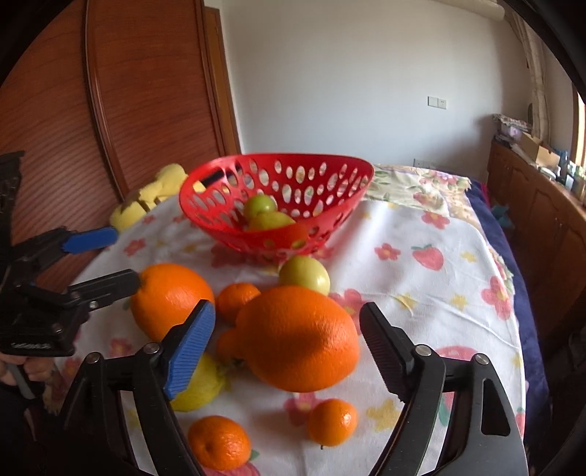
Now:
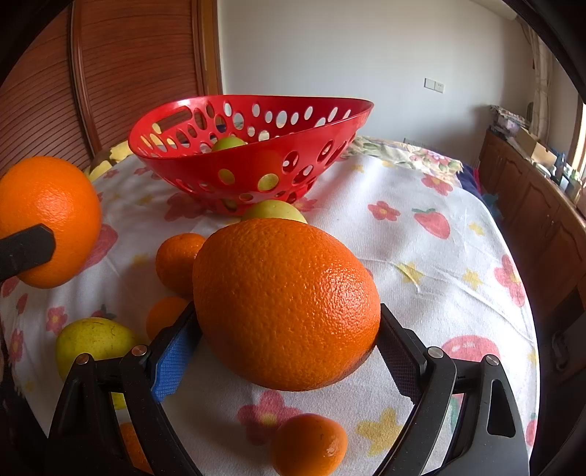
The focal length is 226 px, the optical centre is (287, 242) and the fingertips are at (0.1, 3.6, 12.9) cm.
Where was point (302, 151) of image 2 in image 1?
[321, 224]
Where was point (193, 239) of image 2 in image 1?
[247, 288]
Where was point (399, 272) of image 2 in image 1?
[396, 302]
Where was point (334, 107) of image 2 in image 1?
[344, 164]
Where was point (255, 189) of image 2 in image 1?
[288, 248]
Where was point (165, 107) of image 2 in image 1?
[200, 168]
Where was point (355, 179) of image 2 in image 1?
[364, 227]
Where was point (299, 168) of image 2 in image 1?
[320, 234]
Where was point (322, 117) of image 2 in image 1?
[334, 173]
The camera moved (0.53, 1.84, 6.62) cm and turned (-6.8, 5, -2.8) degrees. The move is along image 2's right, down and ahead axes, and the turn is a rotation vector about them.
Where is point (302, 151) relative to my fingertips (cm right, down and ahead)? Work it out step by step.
Match in image 1: (321, 224)
Lens distortion: too large to triangulate
Depth ≈ 13.8 cm
Right of the camera ≈ 1.0 cm
Down from the camera ≈ -5.9 cm
Offset = (right, down, depth) - fingertips = (1.0, -5.9, 13.8) - (0.1, 3.6, 12.9) = (0.9, -9.5, 0.9) cm
Between the fingers? no
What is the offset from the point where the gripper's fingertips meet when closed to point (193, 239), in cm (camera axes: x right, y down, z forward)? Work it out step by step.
Match in image 1: (247, 288)
Lens distortion: too large to triangulate
Depth ≈ 14.3 cm
Right of the camera ≈ -6.3 cm
Down from the camera ≈ -0.2 cm
Offset = (right, down, depth) - fingertips = (-6.3, -0.2, 14.3) - (0.1, 3.6, 12.9) = (-6.4, -3.8, 1.4) cm
Between the fingers? no
